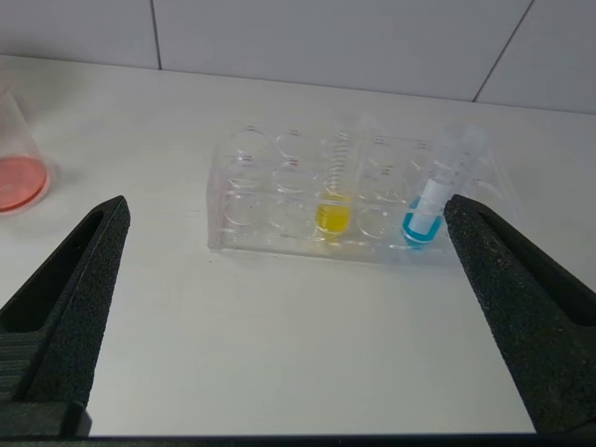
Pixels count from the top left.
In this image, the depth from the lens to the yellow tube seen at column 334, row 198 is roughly 329 mm.
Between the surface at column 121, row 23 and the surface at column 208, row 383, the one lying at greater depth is the surface at column 121, row 23.
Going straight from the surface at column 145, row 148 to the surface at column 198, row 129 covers 63 mm.
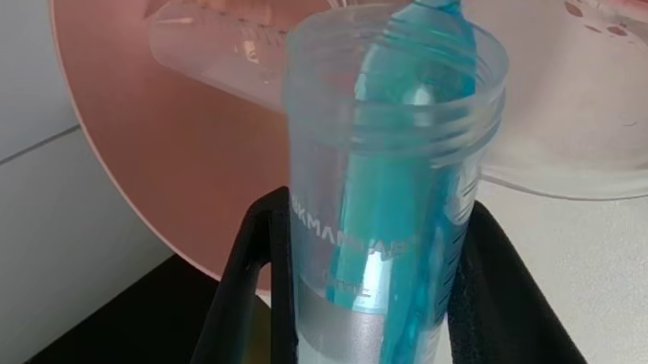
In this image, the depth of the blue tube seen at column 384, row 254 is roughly 100 mm.
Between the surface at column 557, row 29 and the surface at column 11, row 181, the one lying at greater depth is the surface at column 11, row 181.
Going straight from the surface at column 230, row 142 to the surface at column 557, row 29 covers 143 mm.
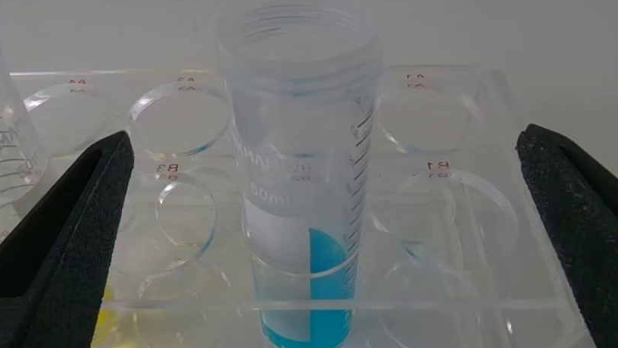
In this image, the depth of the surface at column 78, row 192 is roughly 94 mm.
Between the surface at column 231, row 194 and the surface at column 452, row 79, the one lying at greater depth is the surface at column 452, row 79.
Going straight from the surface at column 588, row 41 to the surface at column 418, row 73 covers 100 mm.
